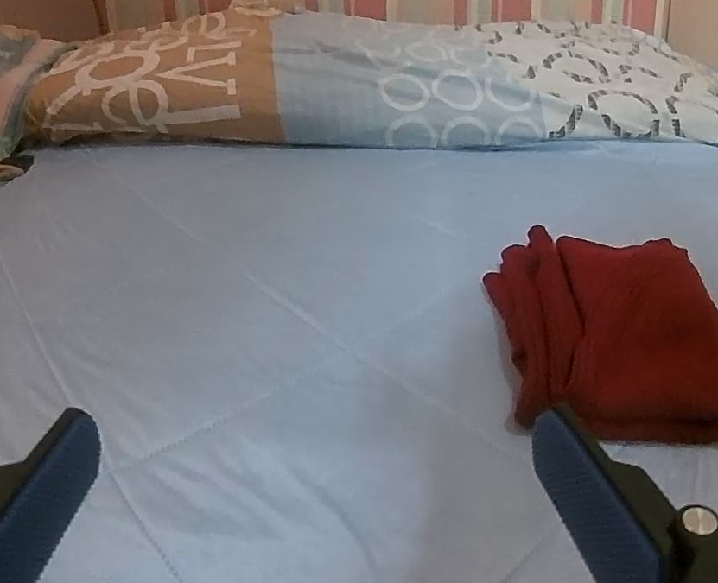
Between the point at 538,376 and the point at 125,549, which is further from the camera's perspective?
the point at 538,376

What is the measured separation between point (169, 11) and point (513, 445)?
189.3 cm

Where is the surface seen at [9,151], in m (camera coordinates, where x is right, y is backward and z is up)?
(-0.760, -0.961, 0.298)

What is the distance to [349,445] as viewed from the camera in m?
0.414

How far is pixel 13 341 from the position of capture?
49.2 centimetres

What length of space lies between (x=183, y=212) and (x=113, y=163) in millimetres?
297

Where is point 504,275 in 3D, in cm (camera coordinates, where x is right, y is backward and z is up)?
(15.8, -56.9, 1.6)

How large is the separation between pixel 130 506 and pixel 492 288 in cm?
41.9

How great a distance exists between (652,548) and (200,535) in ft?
1.109

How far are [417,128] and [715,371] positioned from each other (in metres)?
0.681

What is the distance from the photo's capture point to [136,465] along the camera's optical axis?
1.250 ft

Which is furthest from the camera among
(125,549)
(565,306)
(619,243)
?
(619,243)

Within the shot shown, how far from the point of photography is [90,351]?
0.488 m

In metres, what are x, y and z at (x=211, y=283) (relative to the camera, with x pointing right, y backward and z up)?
(-0.168, -0.594, 0.008)

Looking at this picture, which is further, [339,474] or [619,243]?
[619,243]

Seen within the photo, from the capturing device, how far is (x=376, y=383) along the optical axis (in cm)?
47.4

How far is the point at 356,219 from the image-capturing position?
0.724 meters

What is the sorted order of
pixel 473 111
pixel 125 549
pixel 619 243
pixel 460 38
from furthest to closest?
pixel 460 38 → pixel 473 111 → pixel 619 243 → pixel 125 549

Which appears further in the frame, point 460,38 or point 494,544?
point 460,38

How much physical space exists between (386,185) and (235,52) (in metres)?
0.440

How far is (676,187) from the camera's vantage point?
830 mm

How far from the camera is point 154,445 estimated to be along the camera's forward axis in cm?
40.0

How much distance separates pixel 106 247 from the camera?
66.1cm
